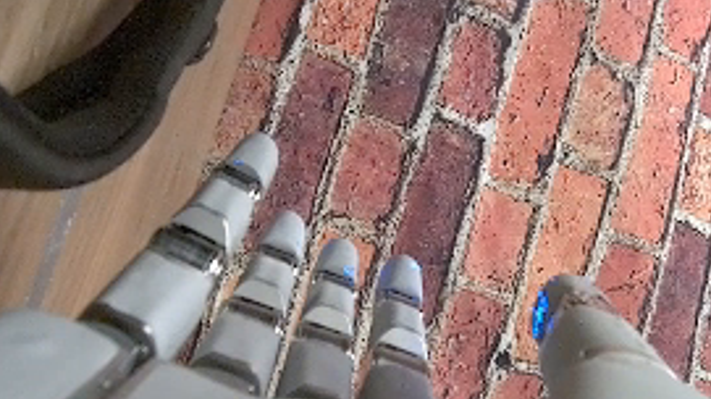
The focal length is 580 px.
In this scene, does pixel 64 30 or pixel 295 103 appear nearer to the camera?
pixel 64 30

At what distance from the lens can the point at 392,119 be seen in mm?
581

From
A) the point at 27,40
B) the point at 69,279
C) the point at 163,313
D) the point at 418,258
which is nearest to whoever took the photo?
the point at 163,313

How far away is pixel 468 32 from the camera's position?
60.2 cm

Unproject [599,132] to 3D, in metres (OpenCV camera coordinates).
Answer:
(0.253, -0.061, 0.604)

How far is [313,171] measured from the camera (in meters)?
0.566

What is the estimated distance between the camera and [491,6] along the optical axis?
23.93 inches

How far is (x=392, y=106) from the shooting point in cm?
58.2

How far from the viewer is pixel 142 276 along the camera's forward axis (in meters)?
0.107

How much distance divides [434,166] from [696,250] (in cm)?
29.7

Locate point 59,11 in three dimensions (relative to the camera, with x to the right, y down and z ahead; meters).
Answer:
(-0.101, -0.058, 0.209)

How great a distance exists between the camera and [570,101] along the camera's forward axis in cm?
60.5

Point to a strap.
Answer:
[85,108]

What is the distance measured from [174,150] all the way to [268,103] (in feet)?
0.526

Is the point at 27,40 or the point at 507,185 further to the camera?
the point at 507,185

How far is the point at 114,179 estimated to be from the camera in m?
0.316

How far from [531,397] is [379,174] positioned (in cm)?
25.9

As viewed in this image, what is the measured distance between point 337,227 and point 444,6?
0.760 ft
